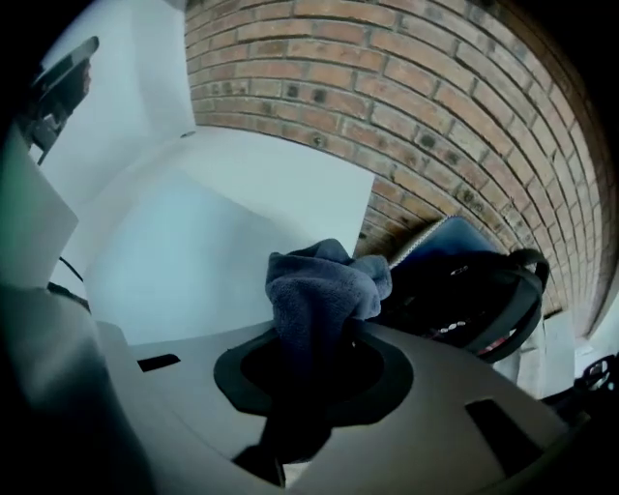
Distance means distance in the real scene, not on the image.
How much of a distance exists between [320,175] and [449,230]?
0.36 metres

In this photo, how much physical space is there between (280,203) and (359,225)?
0.15 metres

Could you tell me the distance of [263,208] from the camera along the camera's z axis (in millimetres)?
241

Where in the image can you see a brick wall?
(406, 87)

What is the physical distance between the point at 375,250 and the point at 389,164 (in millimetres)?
375

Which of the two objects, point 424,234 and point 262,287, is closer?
point 262,287

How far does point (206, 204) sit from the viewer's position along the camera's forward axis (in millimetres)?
225

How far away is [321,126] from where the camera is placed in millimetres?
335

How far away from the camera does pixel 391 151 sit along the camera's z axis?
315mm

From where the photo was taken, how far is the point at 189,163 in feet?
0.93

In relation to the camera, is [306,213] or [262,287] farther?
[306,213]

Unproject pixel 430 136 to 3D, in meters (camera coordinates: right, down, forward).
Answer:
(0.281, -0.263, 0.242)

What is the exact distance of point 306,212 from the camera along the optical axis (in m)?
0.25

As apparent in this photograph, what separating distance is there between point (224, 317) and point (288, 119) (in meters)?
0.50

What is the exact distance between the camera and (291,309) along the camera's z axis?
80 millimetres

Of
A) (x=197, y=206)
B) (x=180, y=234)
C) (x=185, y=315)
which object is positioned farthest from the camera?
(x=197, y=206)

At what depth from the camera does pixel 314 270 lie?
0.321ft

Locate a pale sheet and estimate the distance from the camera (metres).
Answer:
(184,256), 0.171 metres

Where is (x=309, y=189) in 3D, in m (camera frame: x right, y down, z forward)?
(-0.008, -0.117, 0.288)
